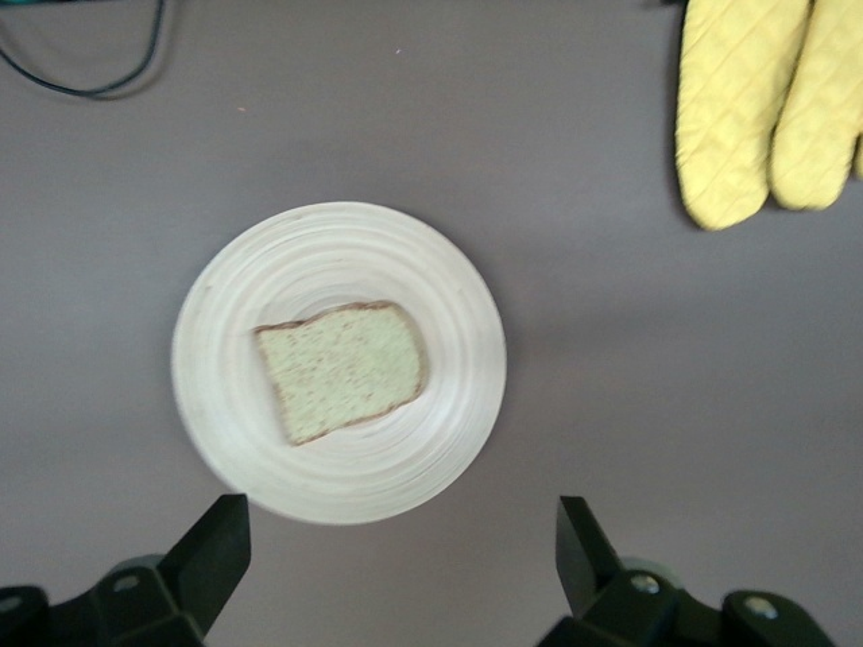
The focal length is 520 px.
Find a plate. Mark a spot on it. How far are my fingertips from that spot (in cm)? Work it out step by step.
Where the fingertips would meet: pixel (402, 526), depth ≈ 16.4 cm
Plate: pixel (313, 259), depth ≈ 48.0 cm
Forward = object depth − fingertip depth = 48.0 − 16.4 = 31.6 cm
Right of the fingertips ≈ -10.2 cm
Down from the fingertips ≈ -12.6 cm
Straight-line distance = √(forward² + right² + down²) = √(31.6² + (-10.2)² + (-12.6)²) = 35.5 cm
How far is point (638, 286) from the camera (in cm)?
54.1
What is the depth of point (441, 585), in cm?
56.0
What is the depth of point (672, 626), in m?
0.10
